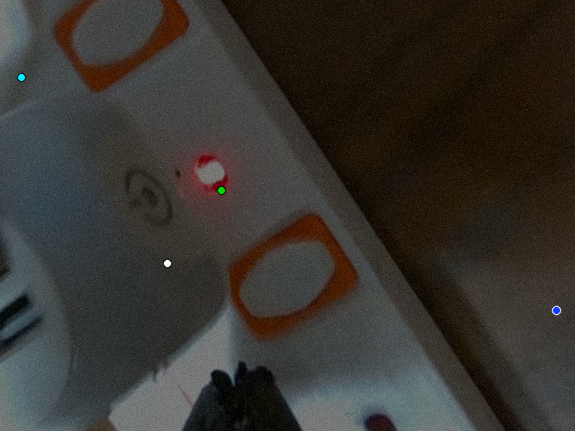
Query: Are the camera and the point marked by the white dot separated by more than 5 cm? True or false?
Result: True
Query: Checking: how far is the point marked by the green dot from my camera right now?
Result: 10.1 cm or so.
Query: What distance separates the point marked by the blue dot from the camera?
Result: The depth is 11.6 cm.
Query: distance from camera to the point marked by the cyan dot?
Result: I'd say 10.1 cm.
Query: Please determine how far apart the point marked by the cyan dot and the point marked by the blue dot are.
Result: Best guess: 11.1 cm.
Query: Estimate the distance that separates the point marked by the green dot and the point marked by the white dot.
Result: 2.6 cm
